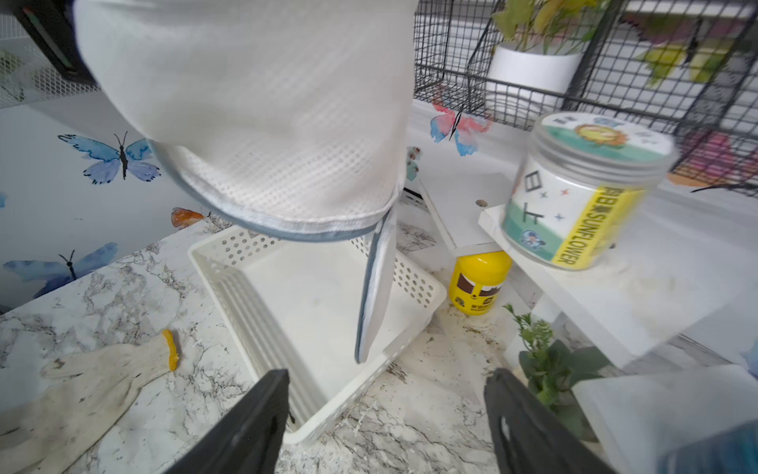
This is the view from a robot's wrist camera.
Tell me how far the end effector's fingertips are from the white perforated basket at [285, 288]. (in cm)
41.1 centimeters, roughly.

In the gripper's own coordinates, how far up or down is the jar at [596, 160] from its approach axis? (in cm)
Move the gripper 5.4 centimeters up.

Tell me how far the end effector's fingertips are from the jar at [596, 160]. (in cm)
17.2 centimeters, roughly.

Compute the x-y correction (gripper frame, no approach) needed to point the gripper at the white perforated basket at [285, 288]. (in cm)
Shift 17.2 centimeters left and 20.0 centimeters down.

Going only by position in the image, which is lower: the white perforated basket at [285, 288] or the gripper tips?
In the image, the gripper tips appear lower than the white perforated basket at [285, 288].

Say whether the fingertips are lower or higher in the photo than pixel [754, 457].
In the photo, the fingertips appear higher than pixel [754, 457].

